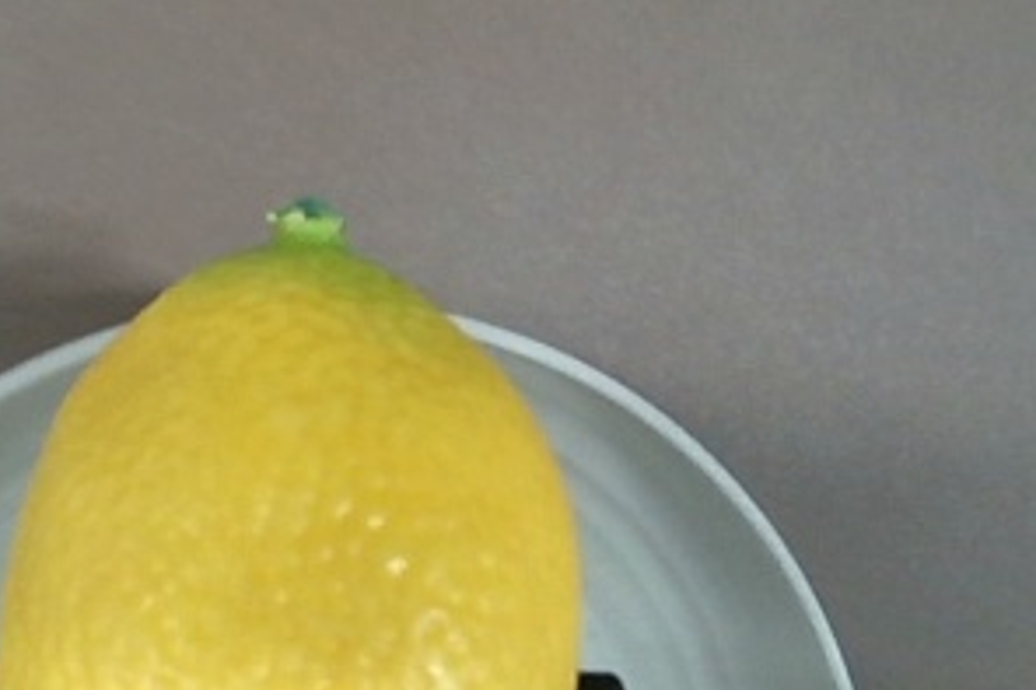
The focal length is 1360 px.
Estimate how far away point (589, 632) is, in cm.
23.0
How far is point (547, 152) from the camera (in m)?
0.24
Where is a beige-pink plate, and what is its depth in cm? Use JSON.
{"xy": [715, 635], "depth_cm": 22.7}
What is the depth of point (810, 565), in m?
0.25
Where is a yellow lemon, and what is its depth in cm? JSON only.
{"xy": [292, 649], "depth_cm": 11.1}
